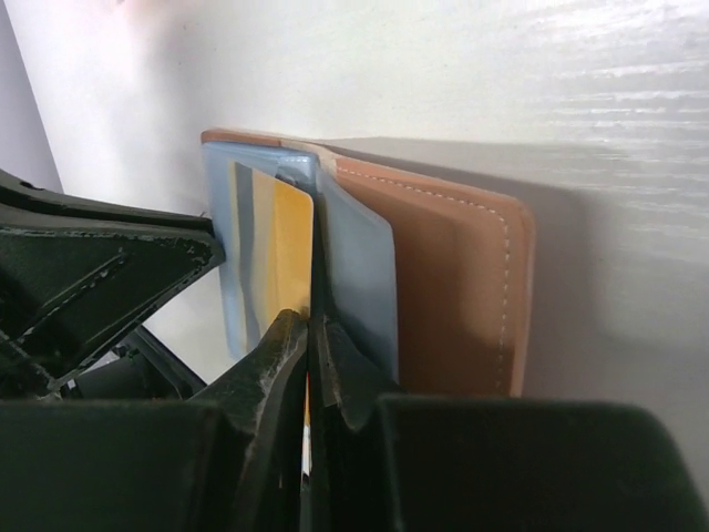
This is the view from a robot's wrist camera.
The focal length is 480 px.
| pixel (127, 365) depth estimate | 42 cm |
| pixel (524, 87) depth estimate | 9 cm |
| pixel (503, 249) depth estimate | 10 cm |
